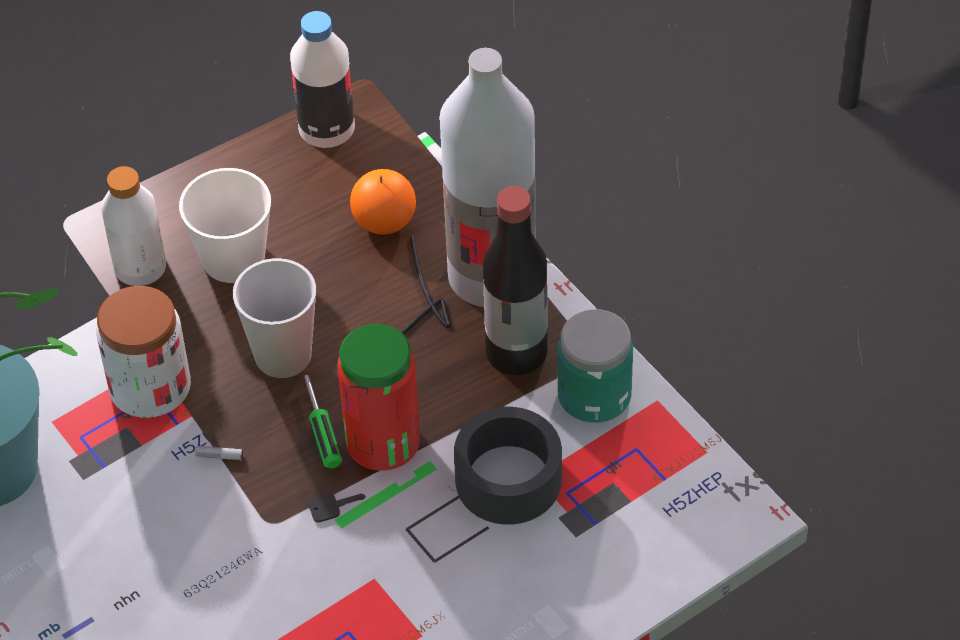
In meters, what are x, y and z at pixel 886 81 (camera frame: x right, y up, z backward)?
(0.555, 0.325, -3.693)

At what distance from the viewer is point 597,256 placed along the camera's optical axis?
138.60 inches

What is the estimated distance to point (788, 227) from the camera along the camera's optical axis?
3.542 m

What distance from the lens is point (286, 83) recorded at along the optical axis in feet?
12.190

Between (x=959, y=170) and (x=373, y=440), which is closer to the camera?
(x=373, y=440)

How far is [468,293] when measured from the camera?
104.62 inches

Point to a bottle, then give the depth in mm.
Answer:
(515, 289), 2507 mm

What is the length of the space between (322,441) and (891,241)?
1210mm

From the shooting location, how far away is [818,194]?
3.575m

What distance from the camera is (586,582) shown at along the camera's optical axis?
2473 mm

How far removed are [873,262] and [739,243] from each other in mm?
175

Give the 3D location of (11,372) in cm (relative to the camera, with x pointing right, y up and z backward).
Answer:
(-43.1, -4.8, -248.8)

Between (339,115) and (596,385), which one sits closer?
(596,385)

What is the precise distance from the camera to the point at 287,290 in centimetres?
260.4

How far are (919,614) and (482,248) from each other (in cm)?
88.8

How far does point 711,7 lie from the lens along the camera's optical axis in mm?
3783

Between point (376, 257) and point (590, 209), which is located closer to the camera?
point (376, 257)

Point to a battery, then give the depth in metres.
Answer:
(219, 453), 2.556 metres

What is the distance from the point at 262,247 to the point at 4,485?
358 mm
